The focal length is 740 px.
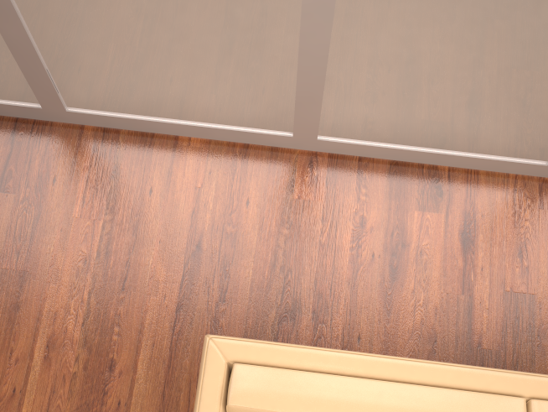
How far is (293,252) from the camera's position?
9.68 ft

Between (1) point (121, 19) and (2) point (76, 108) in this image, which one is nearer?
(1) point (121, 19)

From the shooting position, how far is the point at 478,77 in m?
2.51

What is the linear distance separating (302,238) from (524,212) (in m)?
0.91

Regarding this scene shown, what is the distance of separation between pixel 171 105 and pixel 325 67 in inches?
26.9

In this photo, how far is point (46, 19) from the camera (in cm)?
251

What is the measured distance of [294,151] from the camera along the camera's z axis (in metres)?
3.13

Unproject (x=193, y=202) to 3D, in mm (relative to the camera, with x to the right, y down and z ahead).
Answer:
(-329, -12, 3033)

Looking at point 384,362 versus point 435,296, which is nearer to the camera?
point 384,362

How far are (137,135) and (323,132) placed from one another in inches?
31.0

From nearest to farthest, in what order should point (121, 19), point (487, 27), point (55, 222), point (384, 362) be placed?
1. point (384, 362)
2. point (487, 27)
3. point (121, 19)
4. point (55, 222)

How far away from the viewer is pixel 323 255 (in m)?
2.95

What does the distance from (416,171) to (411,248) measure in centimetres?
34

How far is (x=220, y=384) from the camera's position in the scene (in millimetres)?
1957

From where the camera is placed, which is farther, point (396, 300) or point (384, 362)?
point (396, 300)

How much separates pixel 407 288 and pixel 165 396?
1.03m

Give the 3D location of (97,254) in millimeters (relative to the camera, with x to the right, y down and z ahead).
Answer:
(-702, 194, 2940)

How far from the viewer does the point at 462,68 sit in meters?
2.47

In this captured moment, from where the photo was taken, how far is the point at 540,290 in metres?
2.90

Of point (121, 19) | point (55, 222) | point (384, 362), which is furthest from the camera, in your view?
point (55, 222)

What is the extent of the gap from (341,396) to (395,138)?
1308mm

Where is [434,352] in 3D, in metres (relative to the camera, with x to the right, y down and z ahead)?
(0.62, 0.56, 2.80)

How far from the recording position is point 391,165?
3.11 m
